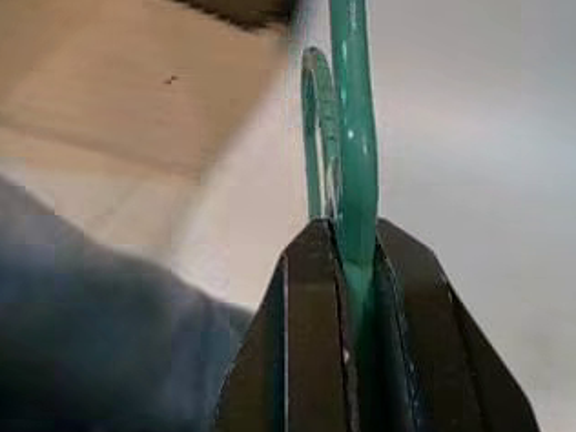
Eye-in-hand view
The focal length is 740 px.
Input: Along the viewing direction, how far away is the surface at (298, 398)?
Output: about 73 millimeters
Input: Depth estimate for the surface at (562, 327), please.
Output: about 574 millimeters
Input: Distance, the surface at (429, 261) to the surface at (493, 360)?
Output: about 14 millimeters
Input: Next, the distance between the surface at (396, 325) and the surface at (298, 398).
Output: about 15 millimeters
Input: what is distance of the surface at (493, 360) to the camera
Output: about 80 millimeters
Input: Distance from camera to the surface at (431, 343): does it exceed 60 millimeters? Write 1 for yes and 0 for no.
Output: 1
